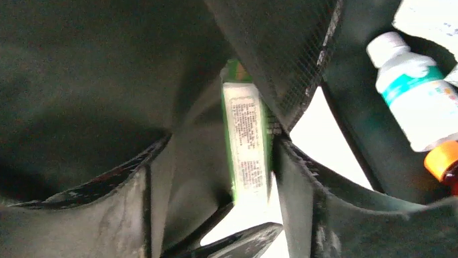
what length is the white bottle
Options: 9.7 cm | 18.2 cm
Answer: 9.7 cm
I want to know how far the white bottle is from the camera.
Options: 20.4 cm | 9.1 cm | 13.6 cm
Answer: 20.4 cm
